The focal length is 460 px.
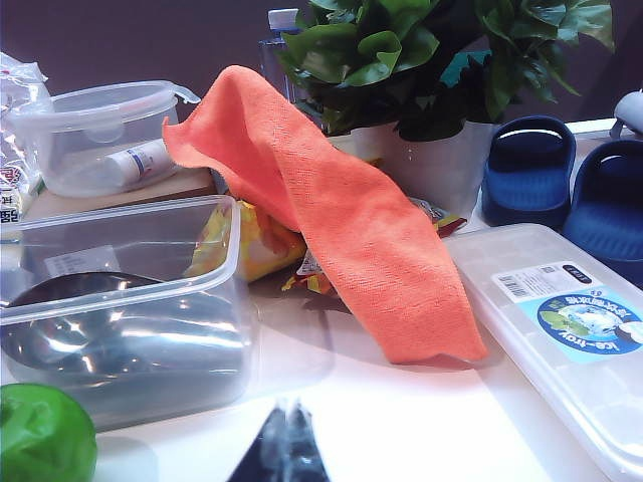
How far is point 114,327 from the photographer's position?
0.275 metres

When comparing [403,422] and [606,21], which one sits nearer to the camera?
[403,422]

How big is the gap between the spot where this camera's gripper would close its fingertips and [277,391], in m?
0.235

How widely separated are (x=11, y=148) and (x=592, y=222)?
1.939 ft

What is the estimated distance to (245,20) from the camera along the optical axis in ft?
1.975

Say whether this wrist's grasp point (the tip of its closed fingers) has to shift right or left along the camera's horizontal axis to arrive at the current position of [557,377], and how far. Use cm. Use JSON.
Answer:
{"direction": "right", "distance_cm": 13.9}

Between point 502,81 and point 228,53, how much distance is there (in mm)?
395

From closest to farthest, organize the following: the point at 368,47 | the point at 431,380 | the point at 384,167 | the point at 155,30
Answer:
1. the point at 431,380
2. the point at 368,47
3. the point at 384,167
4. the point at 155,30

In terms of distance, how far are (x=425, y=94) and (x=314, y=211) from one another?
127 mm

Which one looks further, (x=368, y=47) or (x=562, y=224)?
(x=562, y=224)

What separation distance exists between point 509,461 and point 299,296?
21.8 cm

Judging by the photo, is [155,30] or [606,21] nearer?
[606,21]

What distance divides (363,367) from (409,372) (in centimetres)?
3.3

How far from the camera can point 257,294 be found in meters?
0.427

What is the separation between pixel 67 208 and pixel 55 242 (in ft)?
0.135

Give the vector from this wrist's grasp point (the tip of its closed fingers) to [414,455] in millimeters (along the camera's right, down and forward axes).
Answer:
(59, 88, 169)

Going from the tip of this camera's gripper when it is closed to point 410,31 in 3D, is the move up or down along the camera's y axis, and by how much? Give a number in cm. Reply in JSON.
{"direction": "up", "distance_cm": 19.1}

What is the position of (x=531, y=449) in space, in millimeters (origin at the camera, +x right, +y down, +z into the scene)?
(116, 119, 261)

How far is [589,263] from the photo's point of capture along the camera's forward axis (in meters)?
0.359

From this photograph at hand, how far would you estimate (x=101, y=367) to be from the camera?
0.282 meters

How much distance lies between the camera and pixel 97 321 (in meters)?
0.272

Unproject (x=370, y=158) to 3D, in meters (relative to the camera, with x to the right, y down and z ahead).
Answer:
(0.044, -0.083, 0.466)

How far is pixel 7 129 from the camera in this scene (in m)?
0.491

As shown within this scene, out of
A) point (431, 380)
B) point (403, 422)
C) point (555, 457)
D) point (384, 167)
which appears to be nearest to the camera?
point (555, 457)

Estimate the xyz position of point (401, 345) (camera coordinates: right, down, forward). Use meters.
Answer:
(0.052, 0.075, 0.321)

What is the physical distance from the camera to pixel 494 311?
0.320m

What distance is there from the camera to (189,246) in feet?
1.399
